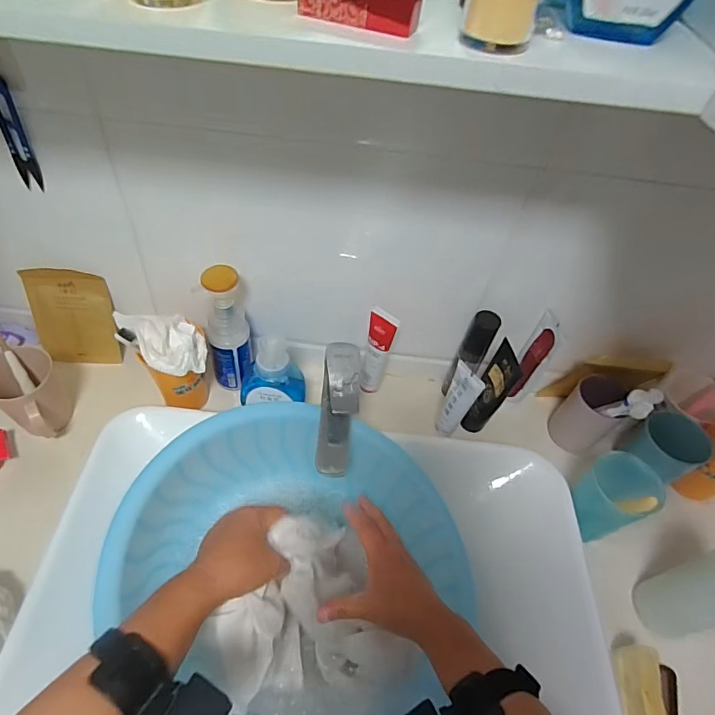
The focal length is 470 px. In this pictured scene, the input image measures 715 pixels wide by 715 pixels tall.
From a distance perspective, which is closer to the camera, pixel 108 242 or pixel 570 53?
pixel 570 53

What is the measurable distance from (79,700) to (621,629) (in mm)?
578

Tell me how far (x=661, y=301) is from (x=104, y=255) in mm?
819

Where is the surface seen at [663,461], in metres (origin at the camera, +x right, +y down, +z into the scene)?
(0.365, 0.127, 0.585)

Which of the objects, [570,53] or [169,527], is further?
[169,527]

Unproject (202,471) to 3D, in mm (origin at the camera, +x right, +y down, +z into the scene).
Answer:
(-179, 133, 521)

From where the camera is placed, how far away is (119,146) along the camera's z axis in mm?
499

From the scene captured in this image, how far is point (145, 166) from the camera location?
20.73 inches

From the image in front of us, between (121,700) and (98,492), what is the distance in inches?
11.38

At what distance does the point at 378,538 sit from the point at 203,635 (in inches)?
7.39

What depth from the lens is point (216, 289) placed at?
543mm

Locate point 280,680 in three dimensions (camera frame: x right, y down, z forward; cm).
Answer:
(-8.1, 33.9, 46.8)

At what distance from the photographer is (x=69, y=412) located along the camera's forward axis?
0.627m

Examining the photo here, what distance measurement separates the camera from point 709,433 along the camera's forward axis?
0.616 metres

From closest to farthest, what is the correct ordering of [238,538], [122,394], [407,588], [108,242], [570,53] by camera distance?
[570,53] → [238,538] → [407,588] → [108,242] → [122,394]

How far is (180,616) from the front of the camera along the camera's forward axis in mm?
317

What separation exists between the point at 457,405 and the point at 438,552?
0.183 metres

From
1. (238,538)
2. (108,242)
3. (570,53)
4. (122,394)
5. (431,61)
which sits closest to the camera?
(431,61)

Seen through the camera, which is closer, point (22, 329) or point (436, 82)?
point (436, 82)

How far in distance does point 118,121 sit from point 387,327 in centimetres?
37.1

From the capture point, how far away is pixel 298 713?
45.4cm

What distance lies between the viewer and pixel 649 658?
18.91 inches

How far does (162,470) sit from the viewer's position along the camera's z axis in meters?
0.446
